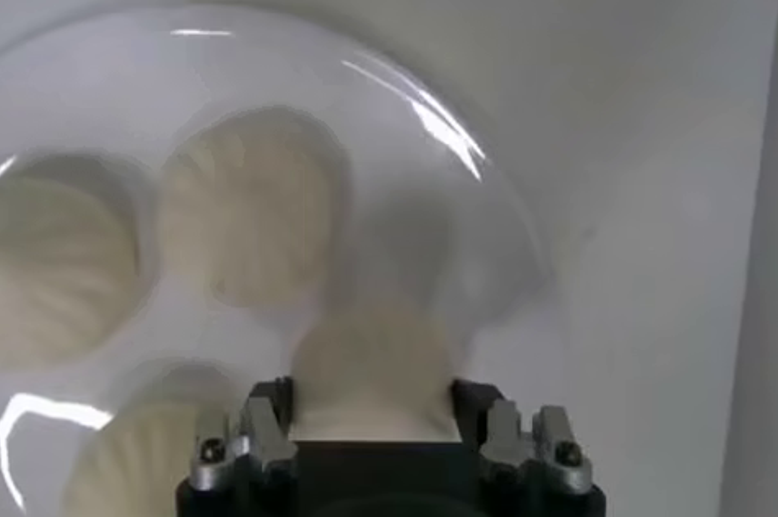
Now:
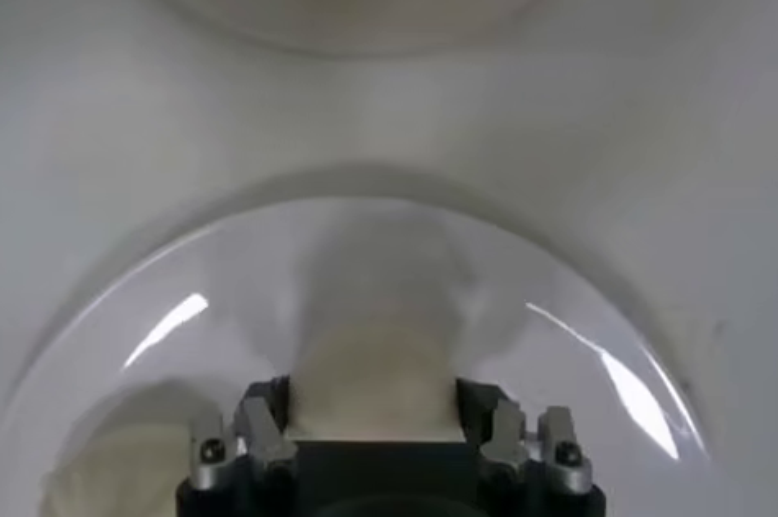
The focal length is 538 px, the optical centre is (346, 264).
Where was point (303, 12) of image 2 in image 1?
out of view
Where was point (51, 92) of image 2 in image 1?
out of view
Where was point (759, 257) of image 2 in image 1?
[639, 180]
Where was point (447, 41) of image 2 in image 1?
out of view
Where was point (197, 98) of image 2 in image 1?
out of view
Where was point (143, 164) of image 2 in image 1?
out of view
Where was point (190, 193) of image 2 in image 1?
out of view
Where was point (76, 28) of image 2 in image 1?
out of view
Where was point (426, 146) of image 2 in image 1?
[377, 7]
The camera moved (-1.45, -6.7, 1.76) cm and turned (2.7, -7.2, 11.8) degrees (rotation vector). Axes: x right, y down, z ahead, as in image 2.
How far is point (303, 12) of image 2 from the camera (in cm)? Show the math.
Match in image 1: out of view, so can't triangulate
Estimated depth ≈ 27.0 cm
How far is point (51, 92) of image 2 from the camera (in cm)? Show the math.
Match in image 1: out of view, so can't triangulate
Estimated depth ≈ 26.2 cm
